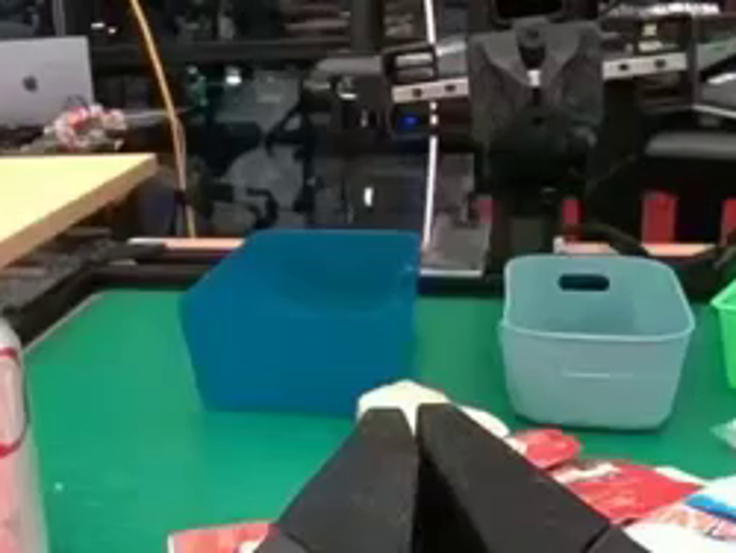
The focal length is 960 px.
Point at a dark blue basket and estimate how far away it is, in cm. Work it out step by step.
Position in the image: (295, 313)
Opposite edges: (183, 319), (410, 324)
Span in the image = √((410 − 183)² + (324 − 319)²) = 227 px
Real span ≈ 13.5 cm
Depth = focal length × real span ÷ span in the image = 960 × 13.5 ÷ 227 = 57.1 cm
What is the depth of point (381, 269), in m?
0.728
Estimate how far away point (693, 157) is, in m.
1.000
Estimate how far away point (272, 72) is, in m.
3.439
